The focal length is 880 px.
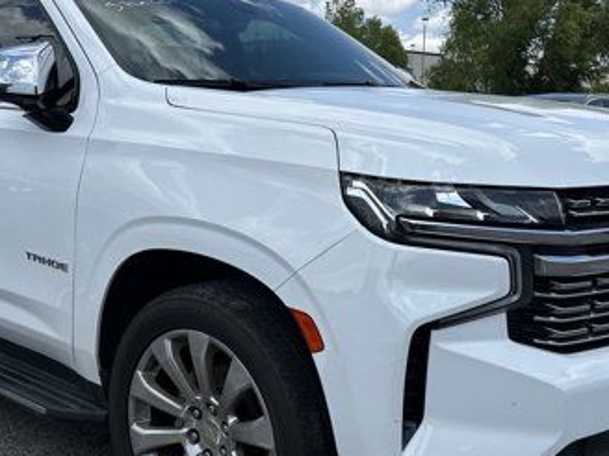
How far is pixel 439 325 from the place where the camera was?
6.90ft

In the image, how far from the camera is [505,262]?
2094 mm

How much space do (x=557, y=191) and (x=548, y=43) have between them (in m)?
42.2

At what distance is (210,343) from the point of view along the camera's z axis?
2462 millimetres

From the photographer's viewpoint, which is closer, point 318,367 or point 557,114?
point 318,367

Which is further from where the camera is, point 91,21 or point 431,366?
point 91,21

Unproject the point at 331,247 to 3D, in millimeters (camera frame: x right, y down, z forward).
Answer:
(65, 48, 2165)

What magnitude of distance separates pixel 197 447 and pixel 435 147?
115 cm

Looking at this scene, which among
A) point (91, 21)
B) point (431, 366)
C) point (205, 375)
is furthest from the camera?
point (91, 21)

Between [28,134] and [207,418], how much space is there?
121 cm

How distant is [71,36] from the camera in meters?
3.01

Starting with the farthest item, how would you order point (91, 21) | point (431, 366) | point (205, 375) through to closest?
point (91, 21), point (205, 375), point (431, 366)

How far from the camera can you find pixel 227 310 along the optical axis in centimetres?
238

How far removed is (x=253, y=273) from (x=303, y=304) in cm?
18

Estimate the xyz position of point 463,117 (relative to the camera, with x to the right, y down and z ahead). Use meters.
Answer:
(0.44, -0.31, 2.45)

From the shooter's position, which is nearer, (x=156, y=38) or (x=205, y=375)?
(x=205, y=375)

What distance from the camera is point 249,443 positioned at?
2.42m

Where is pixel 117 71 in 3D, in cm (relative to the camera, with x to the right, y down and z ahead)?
(-62, -52, 287)

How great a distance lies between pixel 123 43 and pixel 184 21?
1.28ft

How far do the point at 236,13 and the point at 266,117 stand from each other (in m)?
1.33

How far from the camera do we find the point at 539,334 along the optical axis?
218 centimetres

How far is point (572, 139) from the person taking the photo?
2344 millimetres

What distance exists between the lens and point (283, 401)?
2.26 m
